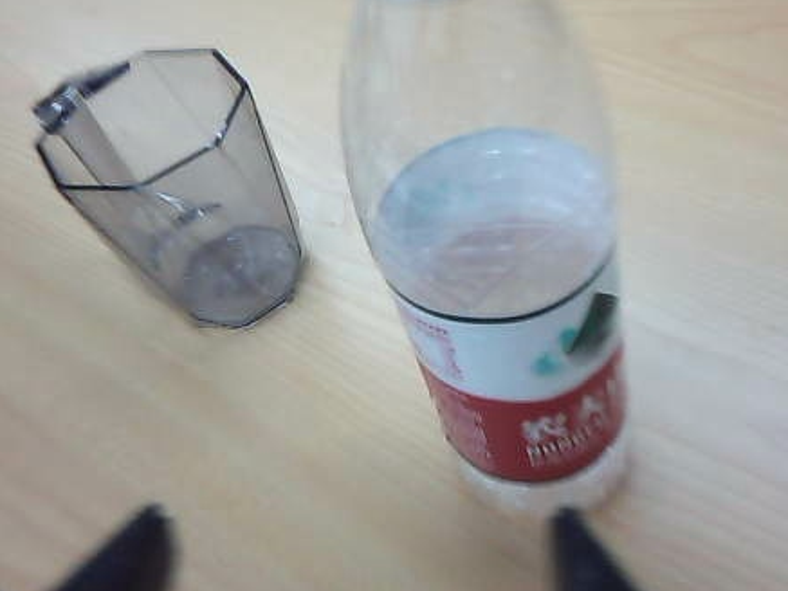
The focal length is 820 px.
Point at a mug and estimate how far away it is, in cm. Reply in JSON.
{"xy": [177, 186], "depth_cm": 29.1}
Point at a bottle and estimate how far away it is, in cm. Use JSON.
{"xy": [482, 206], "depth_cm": 17.0}
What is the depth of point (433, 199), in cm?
17.1
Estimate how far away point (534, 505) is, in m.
0.266
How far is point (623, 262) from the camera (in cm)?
34.8
